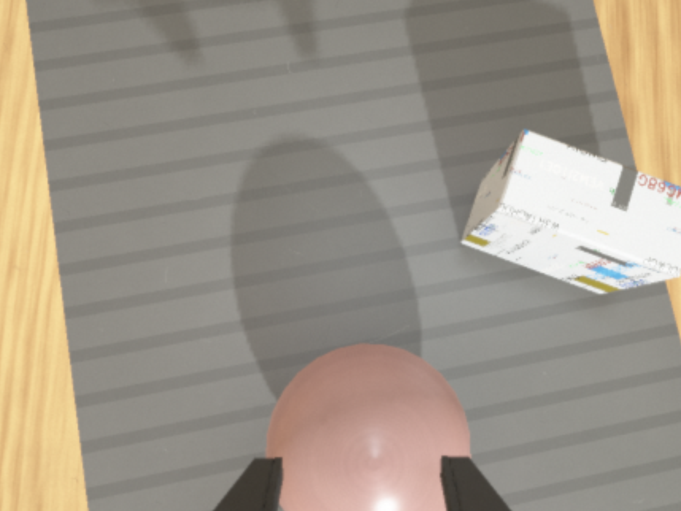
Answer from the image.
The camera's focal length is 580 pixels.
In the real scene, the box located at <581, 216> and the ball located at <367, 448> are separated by 9.6 cm, point to point.
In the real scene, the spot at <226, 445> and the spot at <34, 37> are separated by 18.4 cm, point to point.
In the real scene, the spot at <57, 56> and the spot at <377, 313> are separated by 16.8 cm, point to point.
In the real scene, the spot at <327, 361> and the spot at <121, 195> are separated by 11.5 cm, point to point.
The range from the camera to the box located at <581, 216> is 17.8 cm.
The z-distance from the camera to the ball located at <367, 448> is 15.9 cm.
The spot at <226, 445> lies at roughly 22.3 cm from the camera.
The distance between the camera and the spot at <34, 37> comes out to 25.0 cm.
